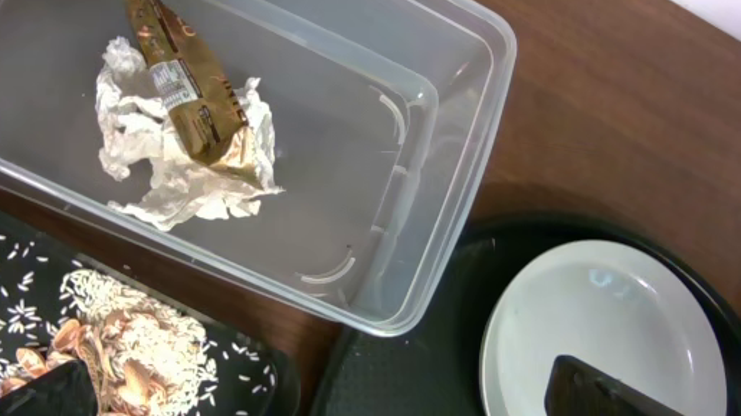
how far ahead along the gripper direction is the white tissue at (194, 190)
The white tissue at (194, 190): 17.2 cm.

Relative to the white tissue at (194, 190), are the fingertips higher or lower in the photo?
In the photo, the fingertips appear lower than the white tissue at (194, 190).

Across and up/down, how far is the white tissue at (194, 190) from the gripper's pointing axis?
It's 7.3 cm left and 3.0 cm down.

